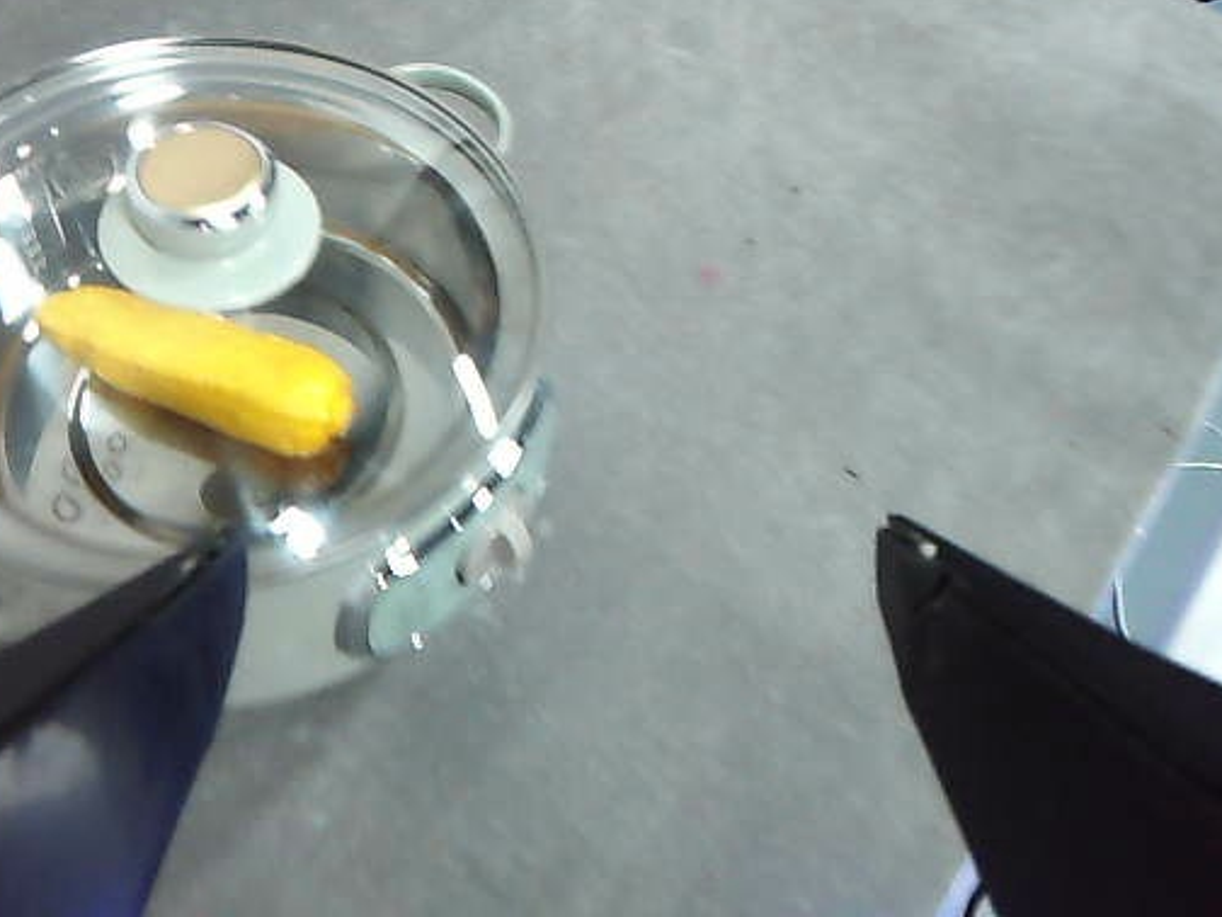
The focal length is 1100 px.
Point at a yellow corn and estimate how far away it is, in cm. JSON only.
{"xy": [272, 394], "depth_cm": 43.7}
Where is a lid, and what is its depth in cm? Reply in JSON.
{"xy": [280, 188], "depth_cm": 36.9}
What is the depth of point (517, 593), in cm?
48.7
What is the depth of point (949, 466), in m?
0.55
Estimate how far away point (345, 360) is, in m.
0.51
